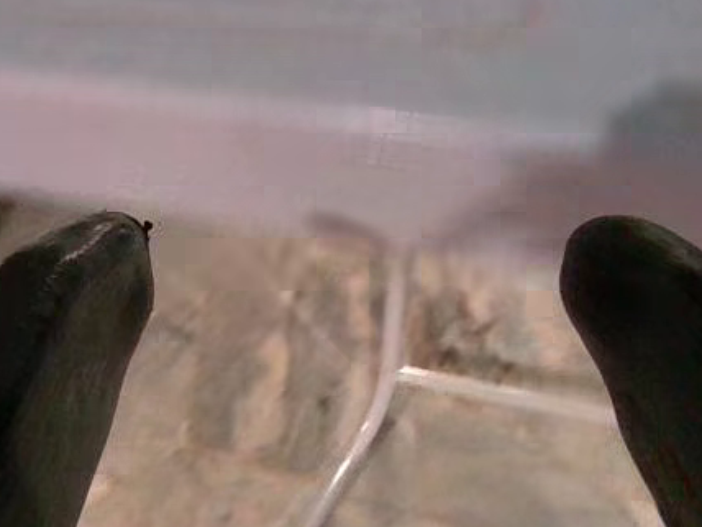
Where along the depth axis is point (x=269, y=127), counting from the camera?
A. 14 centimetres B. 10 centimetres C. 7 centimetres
A. 14 centimetres
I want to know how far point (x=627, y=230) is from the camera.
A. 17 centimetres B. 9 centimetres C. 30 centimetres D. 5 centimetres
B. 9 centimetres
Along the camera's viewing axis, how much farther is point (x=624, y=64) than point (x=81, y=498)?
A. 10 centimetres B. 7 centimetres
B. 7 centimetres
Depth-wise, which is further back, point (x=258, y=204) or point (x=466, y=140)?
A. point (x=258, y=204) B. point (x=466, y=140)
A. point (x=258, y=204)
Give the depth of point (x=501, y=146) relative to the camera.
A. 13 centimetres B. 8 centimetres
A. 13 centimetres
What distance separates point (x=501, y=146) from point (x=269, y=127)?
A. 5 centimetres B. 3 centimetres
A. 5 centimetres
